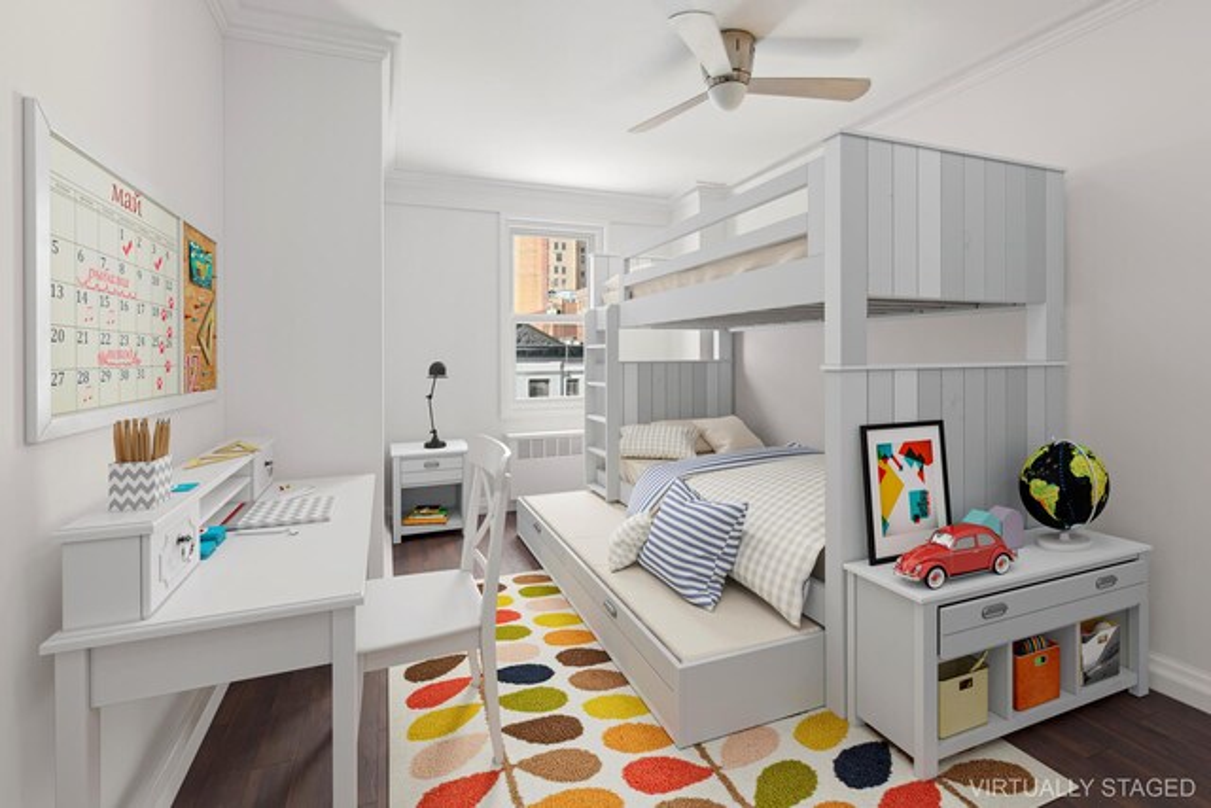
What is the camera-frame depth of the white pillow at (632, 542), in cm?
254.1
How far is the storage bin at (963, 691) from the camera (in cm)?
176.8
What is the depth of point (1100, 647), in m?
2.039
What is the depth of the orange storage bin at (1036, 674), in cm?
189.4
